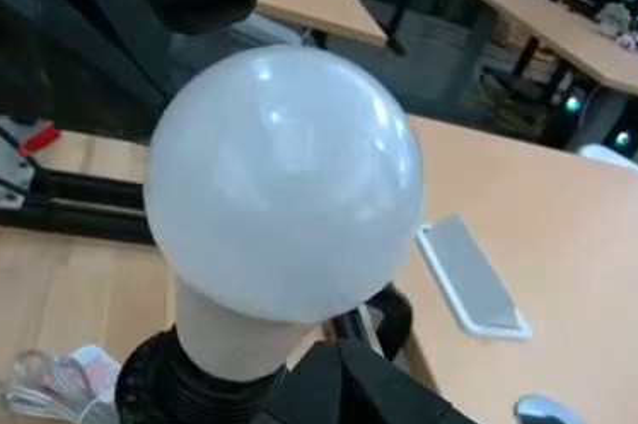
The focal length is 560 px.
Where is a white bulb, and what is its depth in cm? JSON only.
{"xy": [284, 186], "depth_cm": 9.1}
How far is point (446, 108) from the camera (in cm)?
343.6
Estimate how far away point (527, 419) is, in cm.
48.3
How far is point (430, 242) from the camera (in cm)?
66.0
